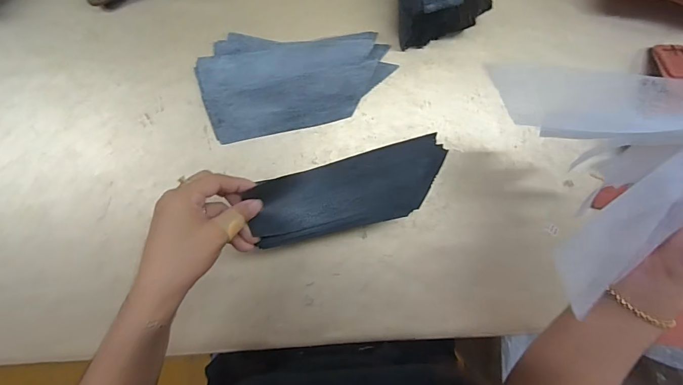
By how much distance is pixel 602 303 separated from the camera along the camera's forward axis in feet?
1.058

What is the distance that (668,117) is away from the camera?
27.5cm

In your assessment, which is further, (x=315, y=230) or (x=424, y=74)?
(x=424, y=74)

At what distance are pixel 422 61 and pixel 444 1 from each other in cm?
9.2

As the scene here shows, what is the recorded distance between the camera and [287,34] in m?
0.467

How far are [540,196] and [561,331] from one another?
178 millimetres

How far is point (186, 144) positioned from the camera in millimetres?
453

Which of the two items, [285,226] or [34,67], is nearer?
[285,226]

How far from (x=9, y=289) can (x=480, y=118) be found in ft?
1.855

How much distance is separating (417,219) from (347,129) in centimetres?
13.3

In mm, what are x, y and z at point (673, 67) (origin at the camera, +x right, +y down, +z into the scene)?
(385, -145, 455)

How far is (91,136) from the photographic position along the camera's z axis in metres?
0.442

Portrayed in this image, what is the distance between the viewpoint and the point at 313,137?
0.461m

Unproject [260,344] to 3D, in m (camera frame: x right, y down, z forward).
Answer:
(-0.092, 0.172, 0.444)

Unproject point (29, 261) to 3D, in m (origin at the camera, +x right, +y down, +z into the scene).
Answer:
(-0.345, 0.076, 0.434)

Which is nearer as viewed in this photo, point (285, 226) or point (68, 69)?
point (285, 226)

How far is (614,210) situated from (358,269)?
0.258 metres

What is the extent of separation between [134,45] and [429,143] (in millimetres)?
351

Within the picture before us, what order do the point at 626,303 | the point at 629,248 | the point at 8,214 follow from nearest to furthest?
1. the point at 629,248
2. the point at 626,303
3. the point at 8,214

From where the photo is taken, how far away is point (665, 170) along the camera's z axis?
10.77 inches

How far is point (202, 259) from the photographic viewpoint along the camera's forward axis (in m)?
0.321

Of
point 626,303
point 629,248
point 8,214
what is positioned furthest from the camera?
point 8,214

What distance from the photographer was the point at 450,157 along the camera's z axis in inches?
18.30
